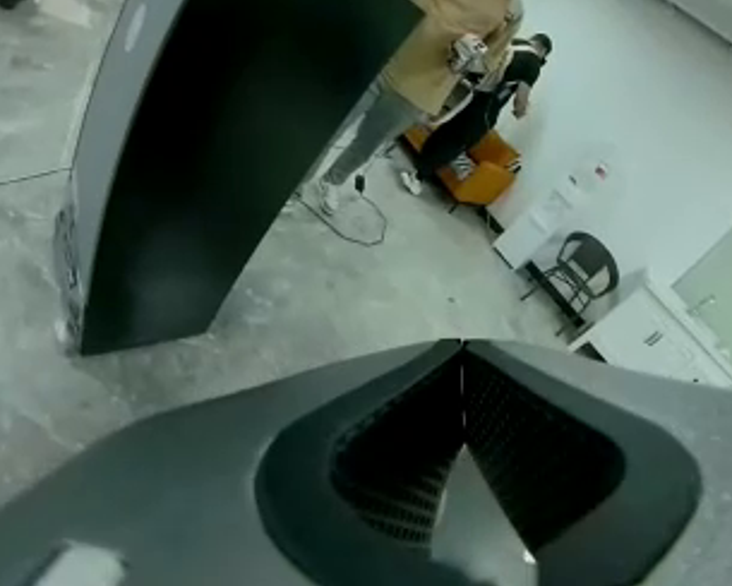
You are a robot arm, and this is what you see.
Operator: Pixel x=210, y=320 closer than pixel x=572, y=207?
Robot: yep
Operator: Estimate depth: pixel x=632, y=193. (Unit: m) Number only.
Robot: 2.4
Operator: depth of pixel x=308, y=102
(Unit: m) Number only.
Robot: 0.6
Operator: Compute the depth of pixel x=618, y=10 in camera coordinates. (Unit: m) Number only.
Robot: 2.1
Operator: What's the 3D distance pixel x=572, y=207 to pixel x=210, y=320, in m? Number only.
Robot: 2.6
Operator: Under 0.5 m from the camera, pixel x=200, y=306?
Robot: nope
